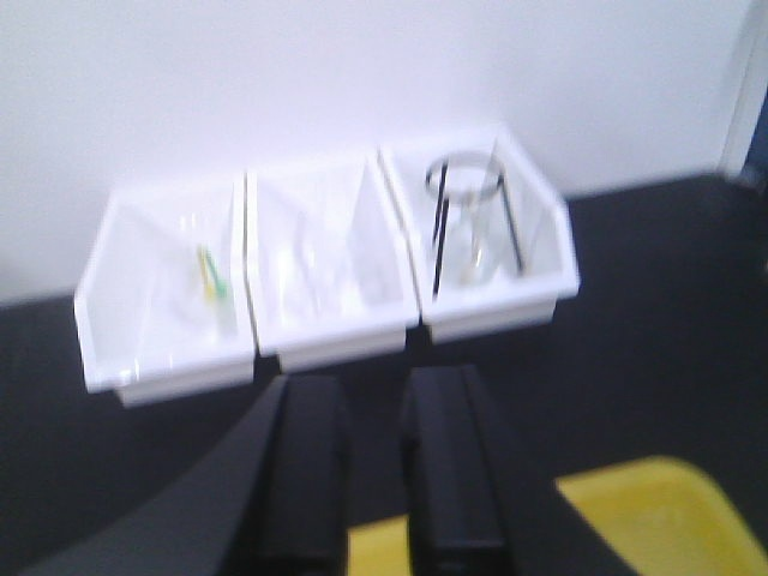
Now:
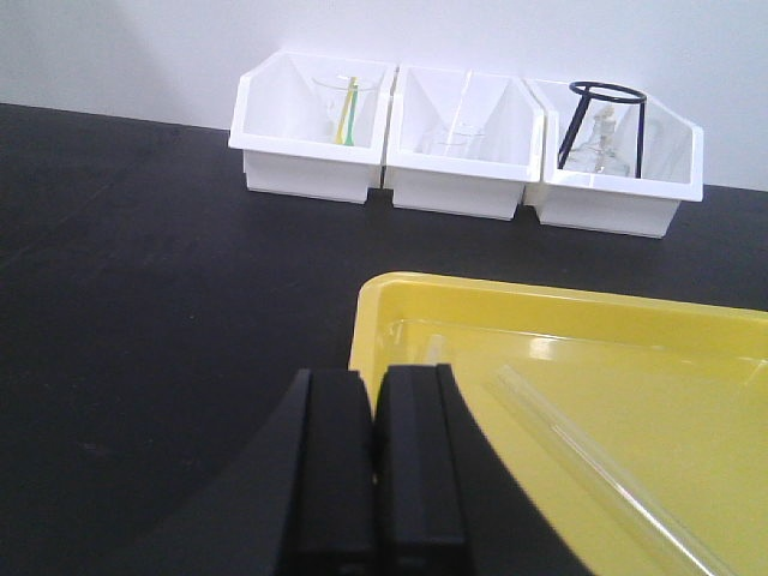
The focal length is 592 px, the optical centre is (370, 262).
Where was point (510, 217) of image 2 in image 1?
[403, 347]
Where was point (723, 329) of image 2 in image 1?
[623, 494]
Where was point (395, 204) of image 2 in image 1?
[285, 369]
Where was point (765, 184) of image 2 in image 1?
[639, 179]
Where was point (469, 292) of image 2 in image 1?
[377, 547]
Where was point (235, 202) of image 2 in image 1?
[116, 430]
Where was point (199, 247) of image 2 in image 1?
[92, 542]
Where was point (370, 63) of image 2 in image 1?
[213, 192]
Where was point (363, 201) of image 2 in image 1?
[251, 378]
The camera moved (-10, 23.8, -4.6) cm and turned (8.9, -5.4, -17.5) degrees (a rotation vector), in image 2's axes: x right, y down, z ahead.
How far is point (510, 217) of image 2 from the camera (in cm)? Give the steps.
Match in image 1: (403, 347)
Lens distortion: small
Corrected for the turn = (403, 347) rotated by (-8.9, 5.4, 17.5) degrees = (418, 459)
Disparity in y = 459 - 217 = 242 px
Pixels from centre = 459 - 262 = 197 px
Depth = (focal length * move down - pixels from centre * move ahead) / disparity = (592 * 23.8 - 197 * (-4.6)) / 242 = (14089.6 - (-906.2)) / 242 = 14995.8 / 242 = 62.0 cm
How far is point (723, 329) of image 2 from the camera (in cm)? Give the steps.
Match in image 1: (623, 494)
Lens distortion: small
Corrected for the turn = (623, 494) rotated by (-8.9, 5.4, 17.5) degrees = (608, 706)
Disparity in y = 706 - 329 = 377 px
Pixels from centre = 706 - 262 = 444 px
Depth = (focal length * move down - pixels from centre * move ahead) / disparity = (592 * 23.8 - 444 * (-4.6)) / 377 = (14089.6 - (-2042.4)) / 377 = 16132 / 377 = 42.8 cm
